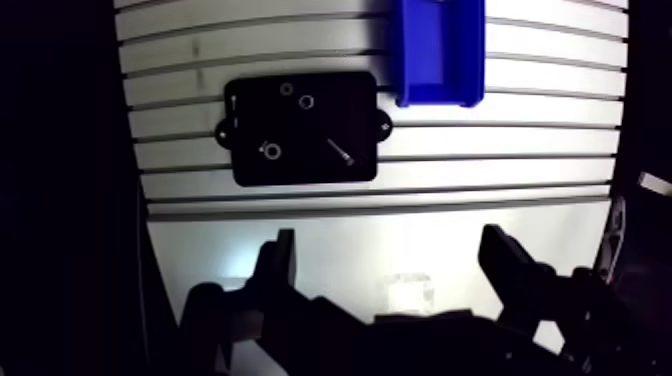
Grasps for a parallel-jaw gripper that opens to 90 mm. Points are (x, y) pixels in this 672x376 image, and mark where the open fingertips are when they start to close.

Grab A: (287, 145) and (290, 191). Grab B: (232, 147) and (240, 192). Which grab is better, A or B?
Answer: A

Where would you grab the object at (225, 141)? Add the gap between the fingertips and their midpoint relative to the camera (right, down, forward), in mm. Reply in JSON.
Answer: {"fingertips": [[302, 145], [305, 187]], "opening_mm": 63, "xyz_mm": [-24, -35, 537]}

